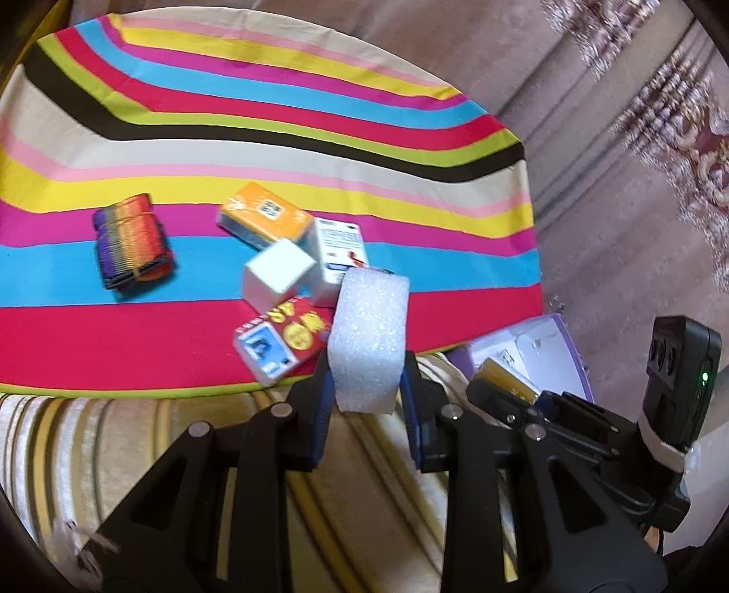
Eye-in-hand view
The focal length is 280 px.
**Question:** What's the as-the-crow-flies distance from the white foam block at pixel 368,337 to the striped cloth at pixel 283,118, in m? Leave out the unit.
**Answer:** 0.430

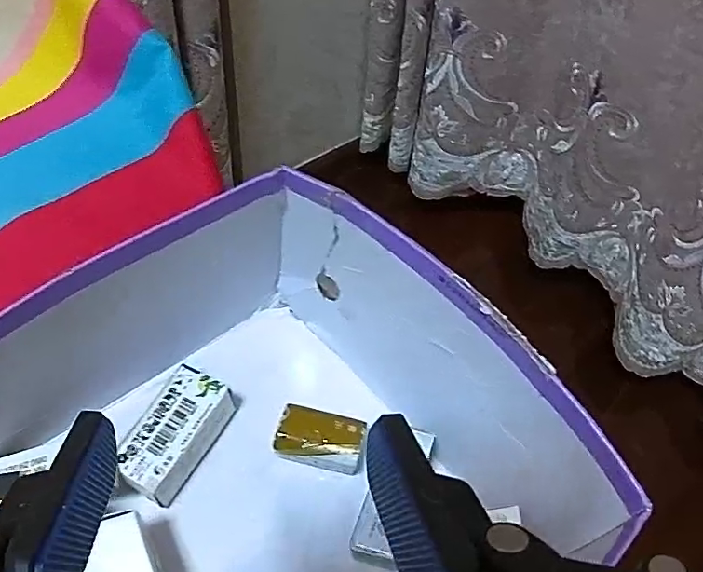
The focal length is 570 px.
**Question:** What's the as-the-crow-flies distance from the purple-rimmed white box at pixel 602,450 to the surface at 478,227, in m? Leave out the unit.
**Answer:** 0.913

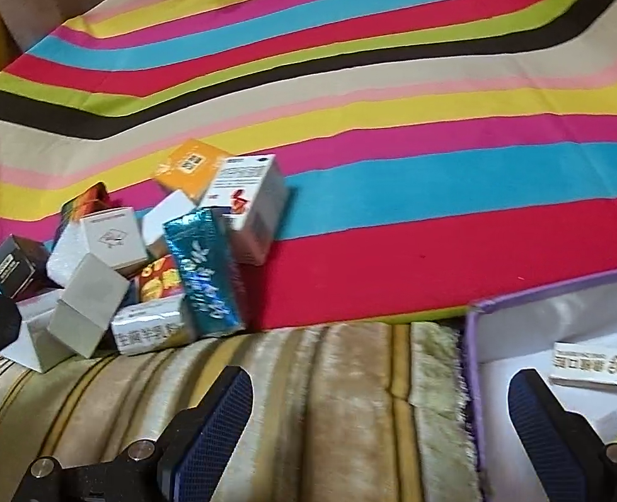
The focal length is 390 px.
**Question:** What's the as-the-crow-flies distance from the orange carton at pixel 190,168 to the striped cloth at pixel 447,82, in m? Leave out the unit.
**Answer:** 0.251

